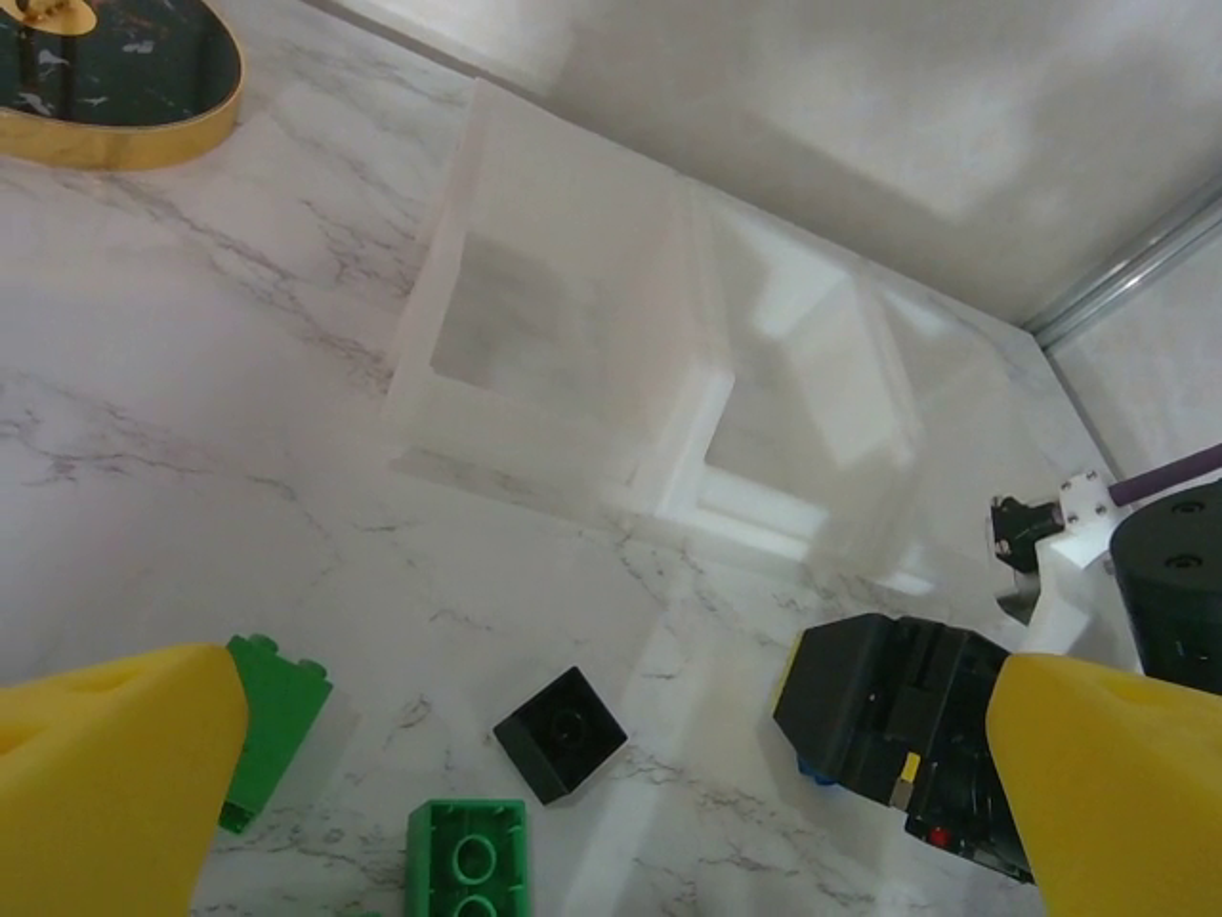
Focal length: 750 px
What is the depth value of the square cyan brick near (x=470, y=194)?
Not in frame
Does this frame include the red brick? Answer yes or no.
No
